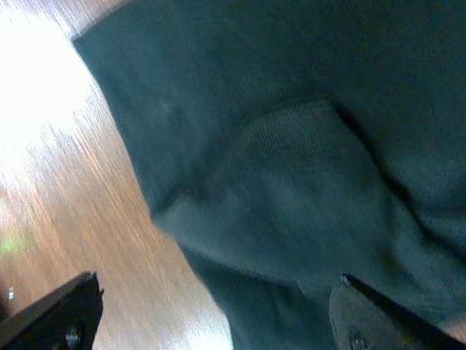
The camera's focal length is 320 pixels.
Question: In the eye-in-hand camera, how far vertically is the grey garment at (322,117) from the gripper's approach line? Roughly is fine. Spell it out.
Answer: Up by one inch

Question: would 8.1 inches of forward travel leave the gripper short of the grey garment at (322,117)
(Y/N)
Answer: N

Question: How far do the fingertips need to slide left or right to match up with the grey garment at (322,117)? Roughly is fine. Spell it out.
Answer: Right by two inches

